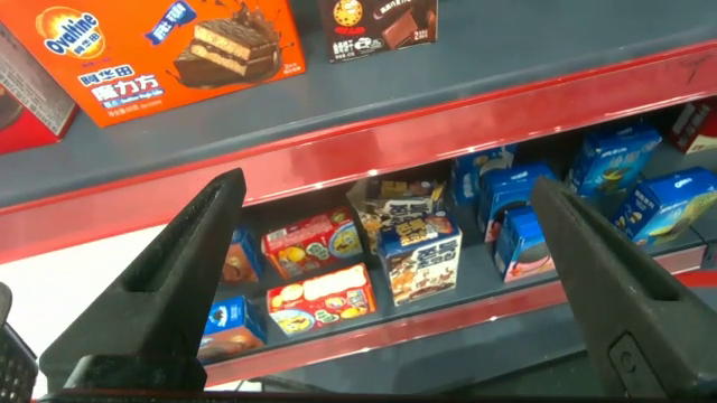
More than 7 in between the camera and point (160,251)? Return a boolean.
false
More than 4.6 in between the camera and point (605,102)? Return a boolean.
true
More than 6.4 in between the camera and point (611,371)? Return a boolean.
false
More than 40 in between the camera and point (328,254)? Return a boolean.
false
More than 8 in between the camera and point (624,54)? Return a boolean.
true
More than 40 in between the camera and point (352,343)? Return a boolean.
false
